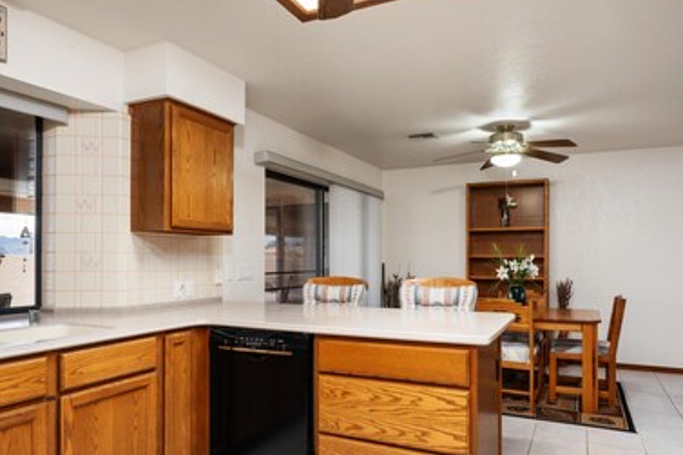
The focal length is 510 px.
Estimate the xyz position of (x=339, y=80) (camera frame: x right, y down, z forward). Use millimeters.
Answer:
(-11, -951, 3399)

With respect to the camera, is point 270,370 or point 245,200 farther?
point 245,200

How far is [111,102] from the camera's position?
9.70 ft

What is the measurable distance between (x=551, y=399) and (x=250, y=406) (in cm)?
277

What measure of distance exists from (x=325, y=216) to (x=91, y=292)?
8.96 feet

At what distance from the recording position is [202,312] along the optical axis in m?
2.94

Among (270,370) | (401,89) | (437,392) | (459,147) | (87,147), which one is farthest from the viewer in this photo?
(459,147)

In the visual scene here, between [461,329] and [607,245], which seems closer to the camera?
[461,329]

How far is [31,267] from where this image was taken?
292cm

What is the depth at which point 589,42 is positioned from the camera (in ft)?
9.23

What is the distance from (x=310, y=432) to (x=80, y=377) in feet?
3.32

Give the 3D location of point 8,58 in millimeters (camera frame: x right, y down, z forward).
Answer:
(-1548, -777, 2435)

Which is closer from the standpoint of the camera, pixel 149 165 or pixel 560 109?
pixel 149 165

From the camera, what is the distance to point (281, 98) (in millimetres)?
3767

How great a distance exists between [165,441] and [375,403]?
1067 mm

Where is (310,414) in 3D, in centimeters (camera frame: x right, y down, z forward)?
(-14, 86, 232)

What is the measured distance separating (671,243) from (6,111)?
228 inches

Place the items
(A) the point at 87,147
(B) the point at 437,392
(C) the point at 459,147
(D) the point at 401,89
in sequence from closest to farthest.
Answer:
(B) the point at 437,392 → (A) the point at 87,147 → (D) the point at 401,89 → (C) the point at 459,147

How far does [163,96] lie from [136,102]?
0.21 m

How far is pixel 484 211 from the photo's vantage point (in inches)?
238

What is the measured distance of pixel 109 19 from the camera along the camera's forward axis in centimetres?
261

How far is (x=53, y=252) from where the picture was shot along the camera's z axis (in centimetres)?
294

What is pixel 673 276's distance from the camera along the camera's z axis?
5217 millimetres
